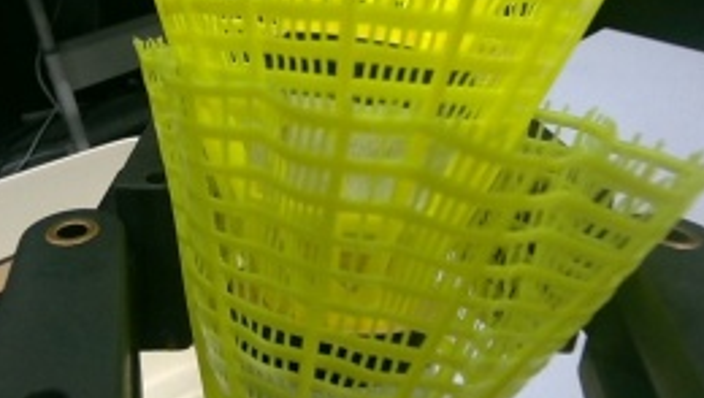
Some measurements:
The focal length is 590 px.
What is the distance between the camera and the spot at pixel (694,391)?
2.4 in.
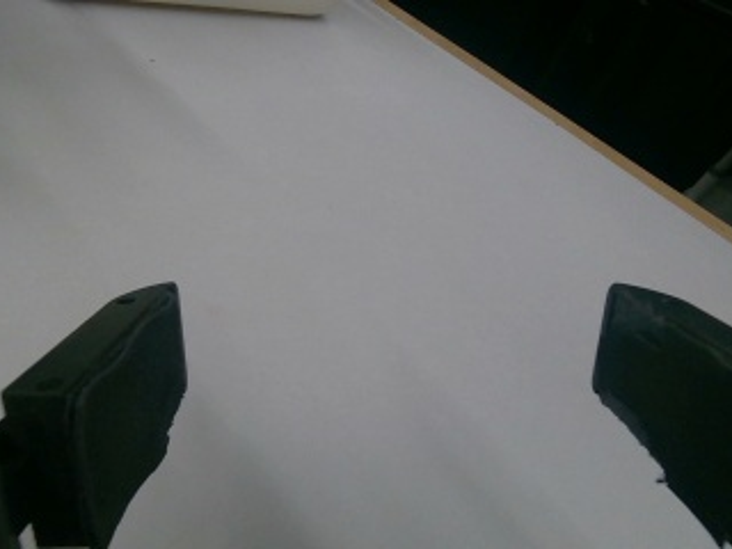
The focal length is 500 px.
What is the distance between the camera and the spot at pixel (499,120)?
15.4 in.
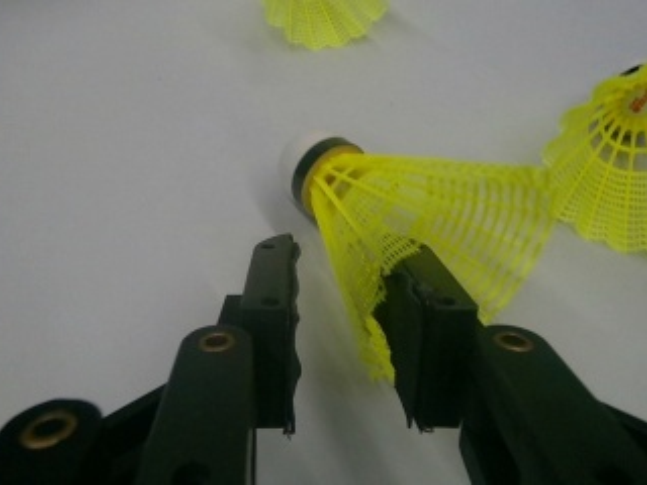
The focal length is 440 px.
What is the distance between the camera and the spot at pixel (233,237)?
5.8 in.
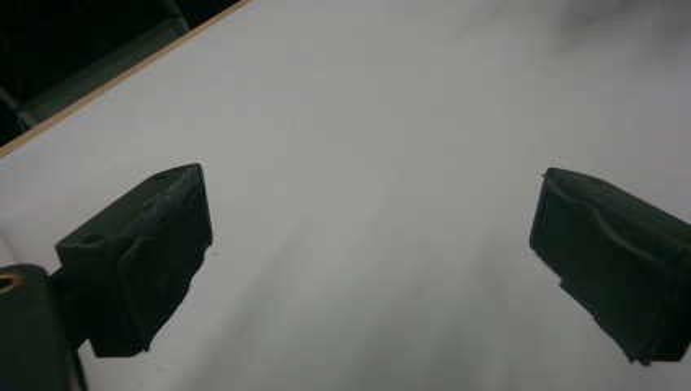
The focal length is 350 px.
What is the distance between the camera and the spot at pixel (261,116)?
10.1 in.
